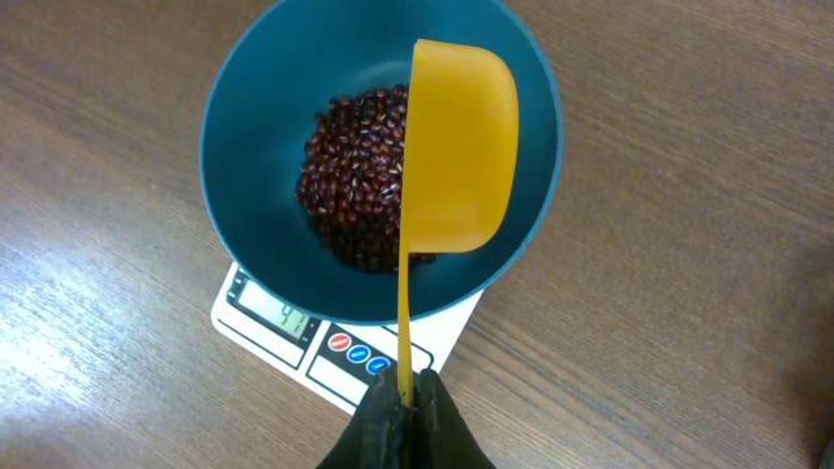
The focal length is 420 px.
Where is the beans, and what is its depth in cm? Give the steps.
Location: (352, 170)
Edge pixels: (344, 265), (355, 95)
Apparent span = sqrt((355 - 344)**2 + (265 - 95)**2) = 170 px
Actual span ~ 10.4 cm
Depth = focal length * actual span / apparent span = 420 * 10.4 / 170 = 25.7 cm
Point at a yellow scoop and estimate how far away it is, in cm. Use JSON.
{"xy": [455, 143], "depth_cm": 11.6}
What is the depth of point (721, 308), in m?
0.260
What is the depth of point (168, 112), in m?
0.325
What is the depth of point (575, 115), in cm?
28.4
